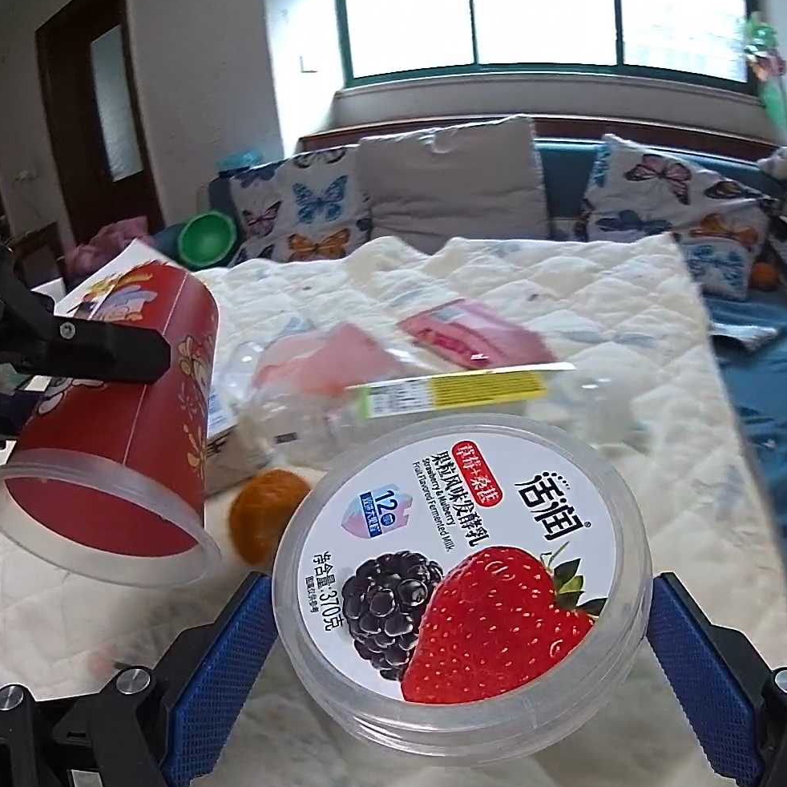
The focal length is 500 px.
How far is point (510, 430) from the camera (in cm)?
13.4
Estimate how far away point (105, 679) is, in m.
0.187
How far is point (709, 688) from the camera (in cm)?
7.5
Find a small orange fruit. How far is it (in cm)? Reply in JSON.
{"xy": [266, 515], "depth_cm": 24.0}
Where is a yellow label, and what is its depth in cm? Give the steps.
Location: (458, 391)
Endpoints: (350, 404), (552, 379)
Size in pixels = √((552 − 350)² + (404 − 379)²) = 204 px
True size ≈ 11.1 cm
Distance = focal length × true size / size in pixels = 500 × 11.1 / 204 = 27.2 cm
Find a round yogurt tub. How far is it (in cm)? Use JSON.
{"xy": [462, 559], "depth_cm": 10.8}
